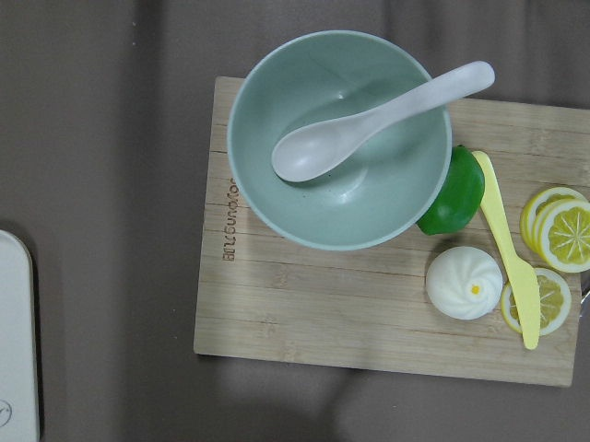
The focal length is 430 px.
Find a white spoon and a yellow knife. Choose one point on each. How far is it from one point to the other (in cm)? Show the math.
White spoon: pixel (310, 151), depth ≈ 29.7 cm
Yellow knife: pixel (521, 273), depth ≈ 35.8 cm
Offset across the image ≈ 20.2 cm
Depth offset = 35.8 - 29.7 = 6.1 cm
Total distance = √(offset across the image² + depth offset²) = √(20.2² + 6.1²) = 21.1 cm
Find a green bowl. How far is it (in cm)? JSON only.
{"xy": [330, 74], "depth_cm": 29.1}
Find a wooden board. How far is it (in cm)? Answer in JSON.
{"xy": [277, 299], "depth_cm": 36.5}
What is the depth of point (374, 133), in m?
0.272
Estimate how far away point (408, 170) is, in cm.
28.7
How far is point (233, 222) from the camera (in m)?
0.362
